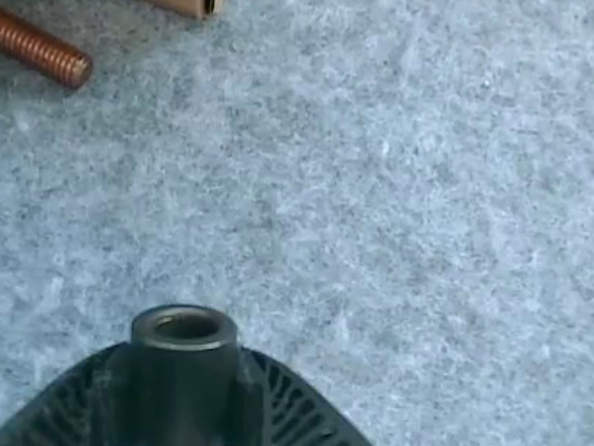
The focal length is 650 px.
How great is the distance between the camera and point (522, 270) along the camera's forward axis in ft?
0.53

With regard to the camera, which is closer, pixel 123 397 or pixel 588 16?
pixel 123 397

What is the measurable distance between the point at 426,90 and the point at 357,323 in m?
0.06

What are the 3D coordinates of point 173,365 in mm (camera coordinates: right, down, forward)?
(-20, 23, 105)

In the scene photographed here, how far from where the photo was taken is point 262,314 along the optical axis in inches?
5.96

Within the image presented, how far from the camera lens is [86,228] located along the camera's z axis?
0.15 metres

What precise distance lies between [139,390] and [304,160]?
0.07 metres

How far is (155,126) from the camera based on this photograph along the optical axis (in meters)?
0.16

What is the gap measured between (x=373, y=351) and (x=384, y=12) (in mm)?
87

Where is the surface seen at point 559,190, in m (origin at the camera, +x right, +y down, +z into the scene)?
(0.065, -0.008, 0.168)

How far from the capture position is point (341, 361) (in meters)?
0.15

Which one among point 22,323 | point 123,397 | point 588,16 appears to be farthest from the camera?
point 588,16

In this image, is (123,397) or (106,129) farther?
(106,129)

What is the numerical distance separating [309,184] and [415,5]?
5.7cm

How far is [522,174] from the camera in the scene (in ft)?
0.55

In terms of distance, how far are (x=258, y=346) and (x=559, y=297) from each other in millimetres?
74

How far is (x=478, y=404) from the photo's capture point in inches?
6.01

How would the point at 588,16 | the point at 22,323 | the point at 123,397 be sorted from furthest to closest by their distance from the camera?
1. the point at 588,16
2. the point at 22,323
3. the point at 123,397

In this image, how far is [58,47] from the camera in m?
0.15

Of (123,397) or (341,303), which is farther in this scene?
(341,303)

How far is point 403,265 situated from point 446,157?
0.099ft

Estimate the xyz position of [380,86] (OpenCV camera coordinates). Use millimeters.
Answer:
(21, -35, 169)

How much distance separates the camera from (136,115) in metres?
0.16
